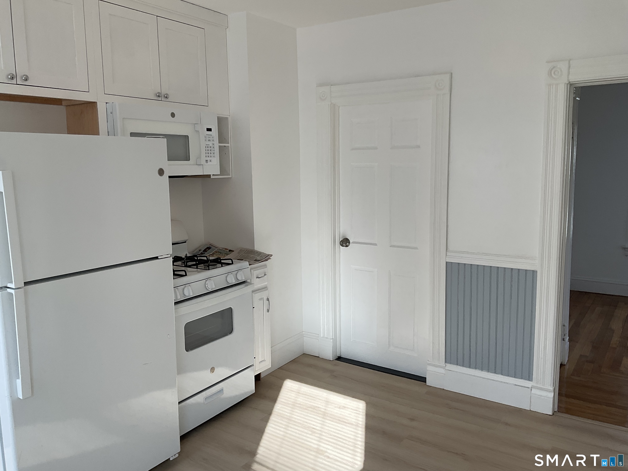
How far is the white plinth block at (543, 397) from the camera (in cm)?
327.8
